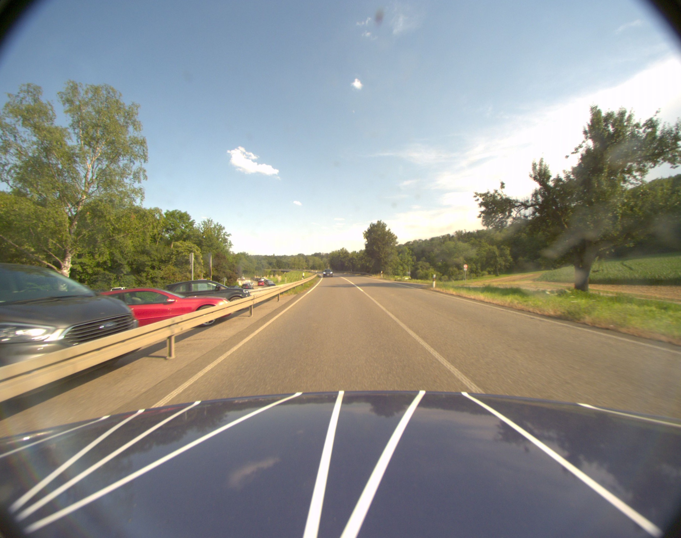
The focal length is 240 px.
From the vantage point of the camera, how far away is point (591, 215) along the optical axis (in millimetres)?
14161

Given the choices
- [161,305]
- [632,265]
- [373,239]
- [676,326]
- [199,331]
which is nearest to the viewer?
[199,331]

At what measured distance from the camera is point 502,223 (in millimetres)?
18557

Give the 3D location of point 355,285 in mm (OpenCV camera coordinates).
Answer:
(1273, 1310, 22965)

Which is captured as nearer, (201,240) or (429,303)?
(429,303)

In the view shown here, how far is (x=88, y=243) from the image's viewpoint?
16279 millimetres

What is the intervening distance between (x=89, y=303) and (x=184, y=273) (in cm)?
3745

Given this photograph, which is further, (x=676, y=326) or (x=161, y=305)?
(x=676, y=326)

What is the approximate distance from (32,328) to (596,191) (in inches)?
828

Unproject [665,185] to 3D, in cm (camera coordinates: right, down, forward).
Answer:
(1713, -458, 1266)

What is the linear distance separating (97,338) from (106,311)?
2.51 feet

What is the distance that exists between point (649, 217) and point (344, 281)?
2374 cm

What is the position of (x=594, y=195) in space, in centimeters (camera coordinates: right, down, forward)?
(1394, -421, 1322)

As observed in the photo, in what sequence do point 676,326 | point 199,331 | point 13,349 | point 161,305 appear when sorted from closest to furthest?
1. point 13,349
2. point 199,331
3. point 161,305
4. point 676,326

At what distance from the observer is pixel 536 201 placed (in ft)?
63.5

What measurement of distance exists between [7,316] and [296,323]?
5.48 meters

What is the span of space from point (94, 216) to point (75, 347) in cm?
1646

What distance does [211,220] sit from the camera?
242 feet

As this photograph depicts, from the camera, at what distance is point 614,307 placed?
10981 millimetres

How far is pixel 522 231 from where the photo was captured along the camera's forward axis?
1731 cm

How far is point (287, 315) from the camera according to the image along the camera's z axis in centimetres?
897

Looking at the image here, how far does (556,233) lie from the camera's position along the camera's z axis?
16944 mm
